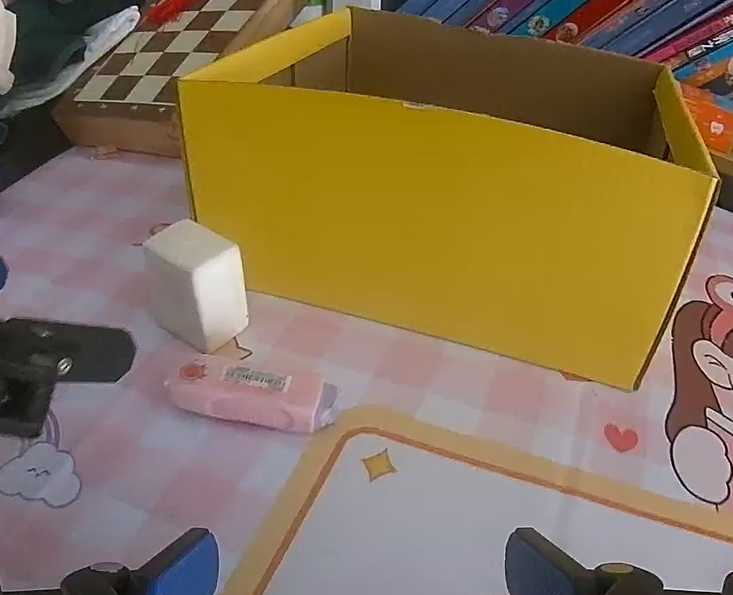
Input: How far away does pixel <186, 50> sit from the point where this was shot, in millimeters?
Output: Estimated at 470 mm.
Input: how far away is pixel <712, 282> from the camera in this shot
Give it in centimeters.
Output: Looks like 35.9 cm.
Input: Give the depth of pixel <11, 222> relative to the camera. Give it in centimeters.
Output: Close to 39.5 cm.
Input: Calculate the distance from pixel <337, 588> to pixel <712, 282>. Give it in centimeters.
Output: About 31.8 cm.
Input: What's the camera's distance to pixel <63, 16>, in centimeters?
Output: Pixel <63, 16> sits about 50.7 cm away.
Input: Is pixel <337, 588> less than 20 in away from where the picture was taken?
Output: Yep
